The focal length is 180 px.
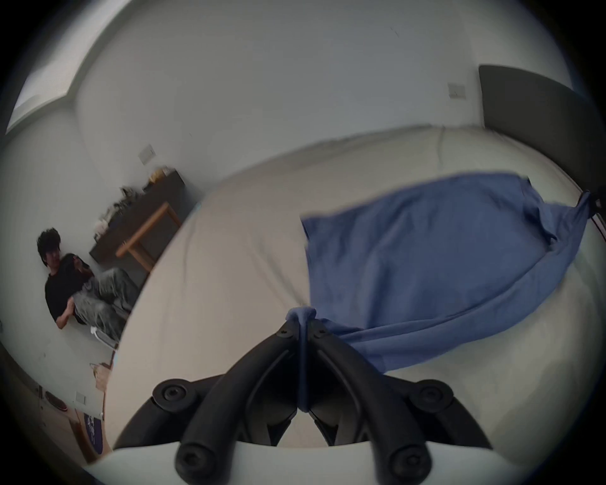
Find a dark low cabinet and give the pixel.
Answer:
[137,216]

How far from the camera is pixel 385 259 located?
242mm

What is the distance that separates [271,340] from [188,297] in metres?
0.382

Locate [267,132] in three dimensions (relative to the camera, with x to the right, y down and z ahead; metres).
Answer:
(-0.205, -0.642, 0.896)

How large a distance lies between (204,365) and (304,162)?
78.5 centimetres

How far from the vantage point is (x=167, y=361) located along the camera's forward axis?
242 mm

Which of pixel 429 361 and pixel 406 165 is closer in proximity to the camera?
pixel 429 361

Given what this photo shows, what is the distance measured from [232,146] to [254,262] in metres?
0.915

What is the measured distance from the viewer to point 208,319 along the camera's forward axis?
29.5 cm

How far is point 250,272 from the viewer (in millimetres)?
352

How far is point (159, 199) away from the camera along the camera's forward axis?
33.87 inches

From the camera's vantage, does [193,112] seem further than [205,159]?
No

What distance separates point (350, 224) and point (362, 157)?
431 mm

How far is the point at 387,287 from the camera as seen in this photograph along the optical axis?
21.5 cm

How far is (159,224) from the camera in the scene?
80.1 centimetres

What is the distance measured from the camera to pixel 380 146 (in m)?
0.651

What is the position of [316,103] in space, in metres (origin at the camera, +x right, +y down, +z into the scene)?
(0.071, -0.763, 0.781)
